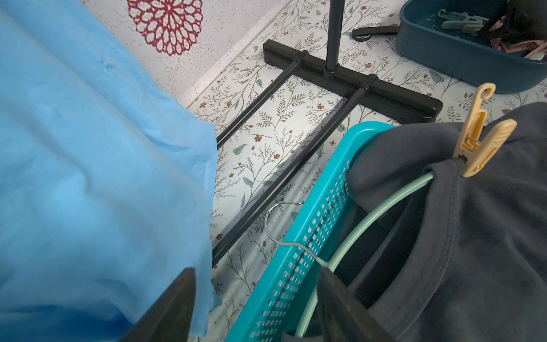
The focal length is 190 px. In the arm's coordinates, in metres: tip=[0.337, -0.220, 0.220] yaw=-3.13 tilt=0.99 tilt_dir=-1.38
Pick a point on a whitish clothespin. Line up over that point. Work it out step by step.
Whitish clothespin: at (477, 151)
Where the gripper would land: (294, 278)
Gap right in the picture ~ 0.167 m
Gap up in the picture ~ 0.086 m
Picture right, in the arm's axes = (cos(yaw), sin(yaw)) = (cos(-3.13), sin(-3.13)) = (-1.000, -0.012)
Picture up, in the arm's axes = (-sin(yaw), cos(yaw)) = (0.012, -1.000)
Move = gap right * picture right + gap up * picture up = 0.167 * (-1.000, -0.012) + 0.086 * (0.012, -1.000) = (-0.166, -0.088) m
New position = tip + move = (0.337, -0.220) + (-0.166, -0.088) = (0.171, -0.308) m
Length of the move = sqrt((-0.166)**2 + (-0.088)**2) = 0.188 m
Lined up before the move (within 0.02 m)? 0.188 >= 0.02, so no
